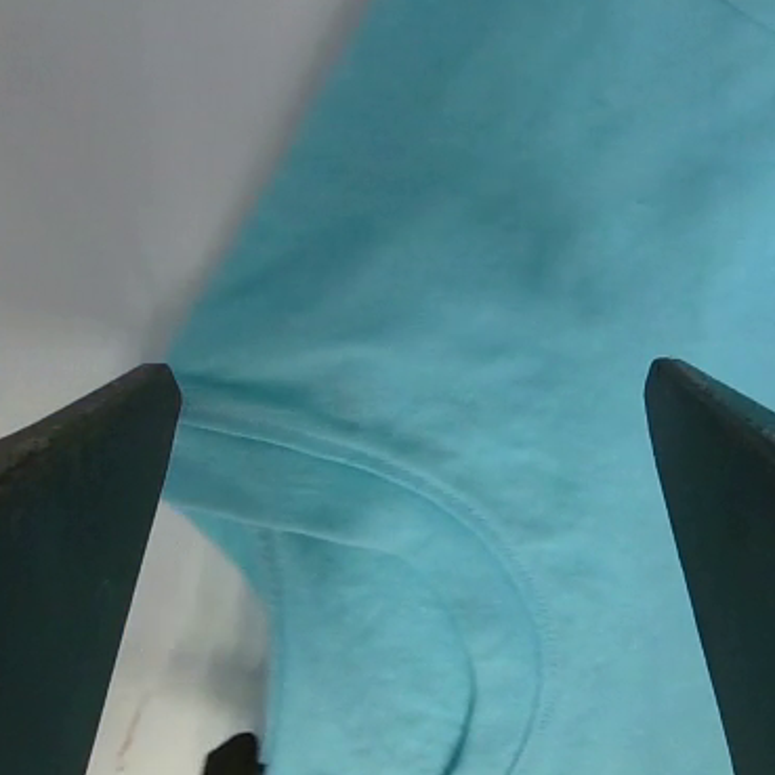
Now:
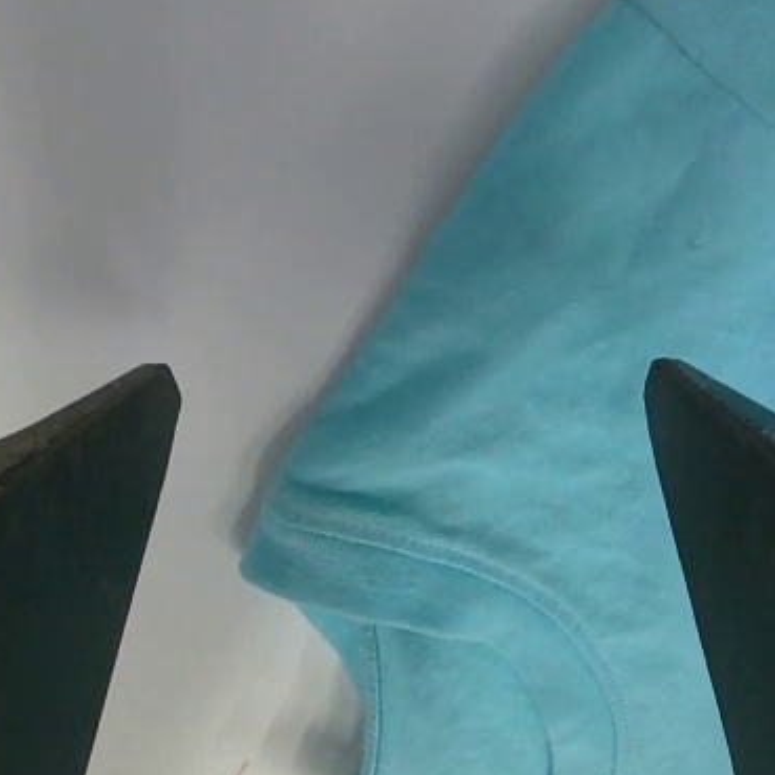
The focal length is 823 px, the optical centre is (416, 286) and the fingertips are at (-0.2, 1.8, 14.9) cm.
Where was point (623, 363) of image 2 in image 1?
[528, 238]
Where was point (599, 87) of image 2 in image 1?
out of view
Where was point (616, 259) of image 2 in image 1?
[515, 118]
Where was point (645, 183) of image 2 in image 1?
[543, 30]
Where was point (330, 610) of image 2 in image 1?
[217, 512]
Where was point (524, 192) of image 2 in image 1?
[415, 41]
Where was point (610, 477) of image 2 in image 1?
[521, 368]
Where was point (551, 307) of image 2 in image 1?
[447, 173]
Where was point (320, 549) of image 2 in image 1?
[205, 445]
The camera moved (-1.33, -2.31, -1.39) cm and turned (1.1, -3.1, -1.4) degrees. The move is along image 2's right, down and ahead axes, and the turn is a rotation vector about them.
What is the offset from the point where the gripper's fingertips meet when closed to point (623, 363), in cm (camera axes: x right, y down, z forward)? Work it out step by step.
Match in image 1: (528, 238)
Lens distortion: small
Without the rotation = (528, 238) rotated by (-1.1, 3.1, 1.4) degrees = (575, 257)
Disparity in y = 257 - 363 = -106 px
Pixels from centre = 257 - 286 = -29 px
Depth = (focal length · move down - pixels from centre · move ahead) / disparity = (823 · (-2.31) - (-29) · (-1.39)) / (-106) = (-1901.13 - 40.31) / (-106) = -1941.44 / (-106) = 18.3 cm
Right of the camera = (x - centre x) · depth / focal length = (623 - 416) · 18.3 / 823 = 4.6 cm
Down from the camera = (y - centre y) · depth / focal length = (363 - 286) · 18.3 / 823 = 1.7 cm
From the fingertips = (right, down, depth) - fingertips = (4.6, 1.7, 18.3) - (-0.2, 1.8, 14.9) = (4.8, -0.1, 3.4) cm
Would the fingertips close on that exact spot? no
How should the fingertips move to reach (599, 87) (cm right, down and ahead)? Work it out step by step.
Match in image 1: out of view, so can't triangulate
Estimated depth ≈ 15.7 cm
Right of the camera = (x - centre x) · depth / focal length = (599 - 416) · 15.7 / 823 = 3.5 cm
Down from the camera = (y - centre y) · depth / focal length = (87 - 286) · 15.7 / 823 = -3.8 cm
From the fingertips = (right, down, depth) - fingertips = (3.5, -3.8, 15.7) - (-0.2, 1.8, 14.9) = (3.7, -5.6, 0.8) cm
Would the fingertips close on that exact spot? no
